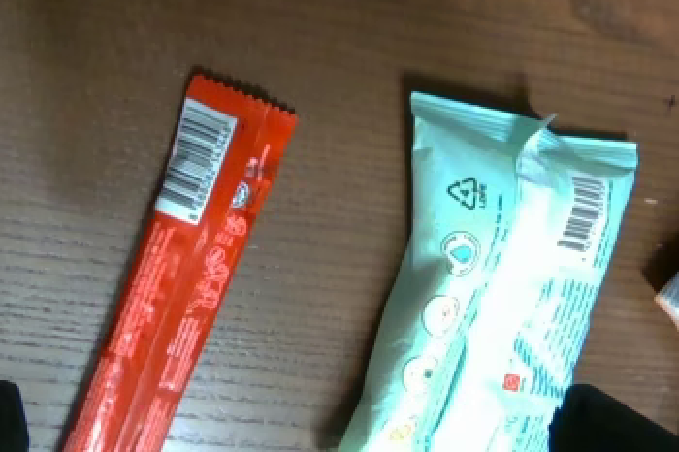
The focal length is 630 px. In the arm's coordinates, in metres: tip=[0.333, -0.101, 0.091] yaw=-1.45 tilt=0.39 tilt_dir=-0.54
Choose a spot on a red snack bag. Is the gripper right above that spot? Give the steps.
Red snack bag: pixel (233, 130)
Where the gripper would land: (202, 266)
Error right in the picture ~ 0.010 m
Error up in the picture ~ 0.040 m
Picture right, in the arm's axes = (cos(yaw), sin(yaw)) = (cos(-1.45), sin(-1.45)) = (0.121, -0.993)
Picture up, in the arm's axes = (-sin(yaw), cos(yaw)) = (0.993, 0.121)
Move = error right * picture right + error up * picture up = 0.010 * (0.121, -0.993) + 0.040 * (0.993, 0.121) = (0.041, -0.005) m
New position = tip + move = (0.333, -0.101) + (0.041, -0.005) = (0.374, -0.106) m
Distance to move = sqrt(0.041**2 + (-0.005)**2) = 0.041 m
Lined up (within 0.02 m)? 0.041 >= 0.02, so no
